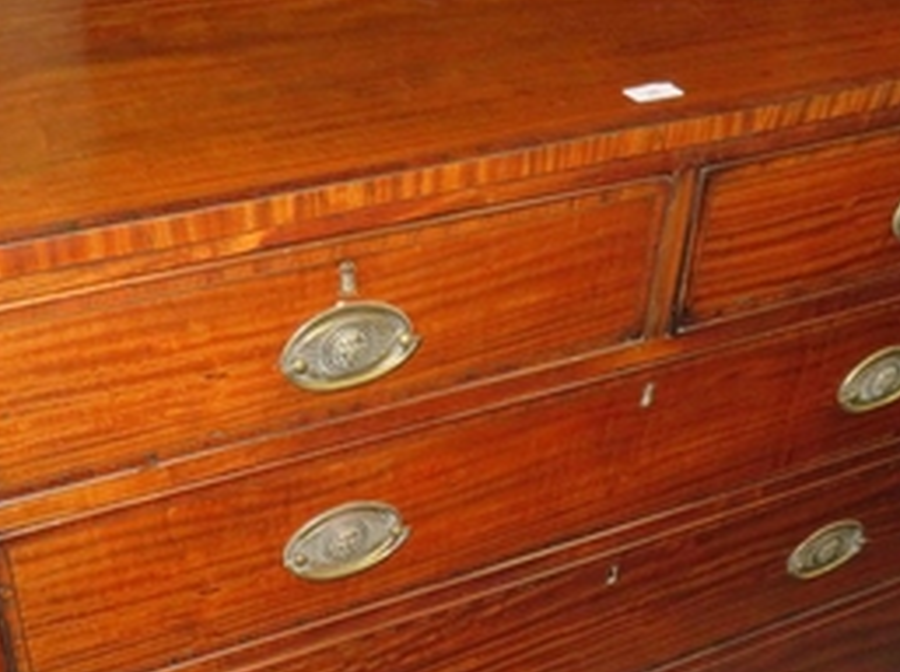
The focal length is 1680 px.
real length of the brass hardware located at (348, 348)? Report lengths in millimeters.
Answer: 88 mm.
